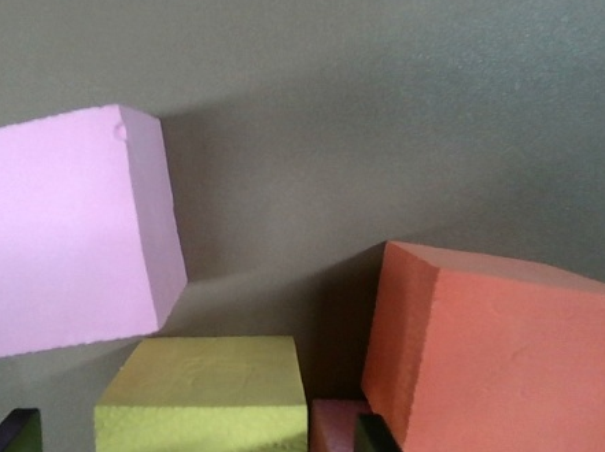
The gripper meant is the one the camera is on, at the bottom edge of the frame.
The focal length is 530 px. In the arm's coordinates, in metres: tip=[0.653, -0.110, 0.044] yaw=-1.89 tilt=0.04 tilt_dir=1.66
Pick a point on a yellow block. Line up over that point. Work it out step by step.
Yellow block: pixel (200, 447)
Where the gripper would land: (198, 441)
Offset right in the image ≈ 0.002 m
Offset up in the image ≈ 0.005 m
Image right, in the arm's axes = (cos(yaw), sin(yaw)) = (cos(-1.89), sin(-1.89)) = (-0.314, -0.949)
Image up, in the arm's axes = (-sin(yaw), cos(yaw)) = (0.949, -0.314)
Move = offset right × image right + offset up × image up = 0.002 × (-0.314, -0.949) + 0.005 × (0.949, -0.314) = (0.004, -0.003) m
New position = tip + move = (0.653, -0.110) + (0.004, -0.003) = (0.657, -0.113) m
Length of the move = √(0.004² + (-0.003)²) = 0.005 m
Already lined up (within 0.02 m)? 0.005 < 0.02, so yes
